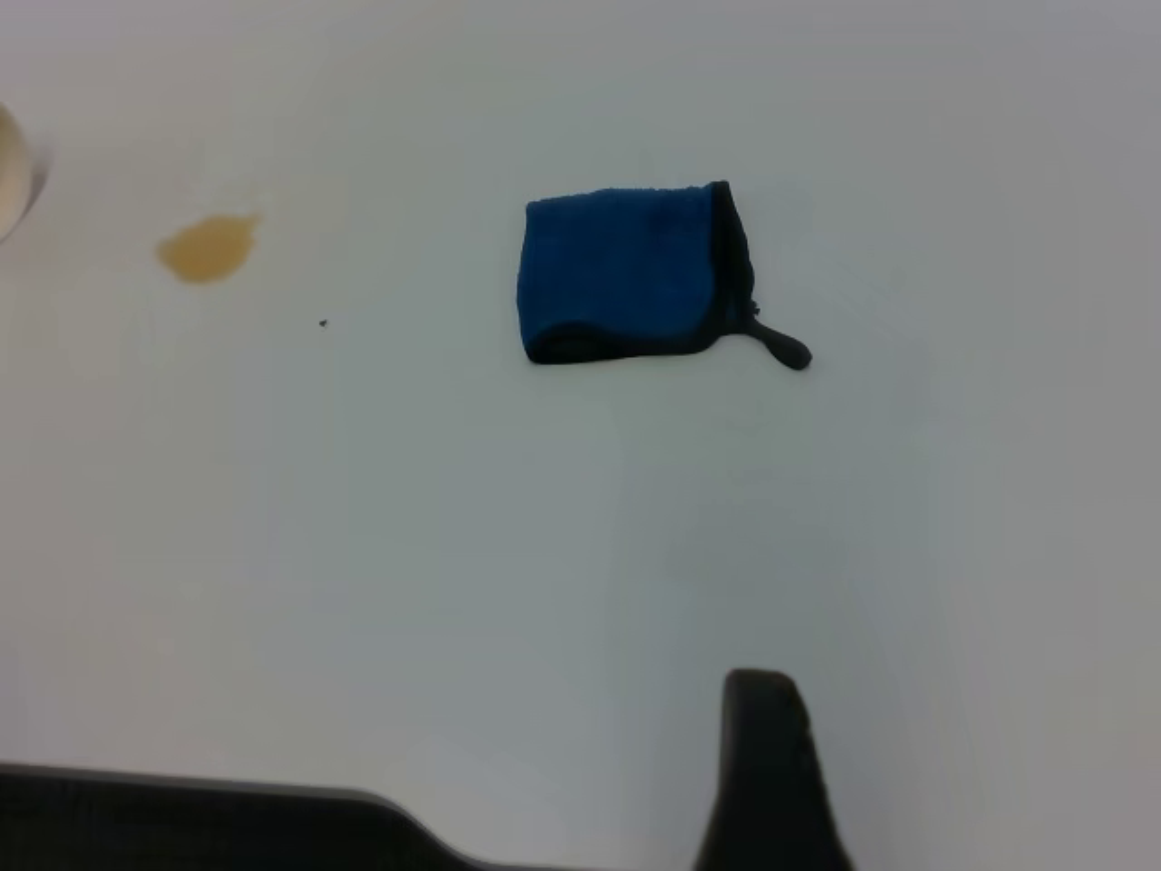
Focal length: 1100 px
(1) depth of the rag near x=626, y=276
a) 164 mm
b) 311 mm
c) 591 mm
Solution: c) 591 mm
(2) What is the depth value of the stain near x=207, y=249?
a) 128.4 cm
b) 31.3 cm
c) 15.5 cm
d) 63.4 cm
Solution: d) 63.4 cm
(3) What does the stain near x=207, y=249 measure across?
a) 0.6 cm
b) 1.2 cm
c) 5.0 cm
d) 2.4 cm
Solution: c) 5.0 cm
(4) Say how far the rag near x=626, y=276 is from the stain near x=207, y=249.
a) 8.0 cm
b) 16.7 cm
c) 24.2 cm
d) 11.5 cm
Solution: c) 24.2 cm
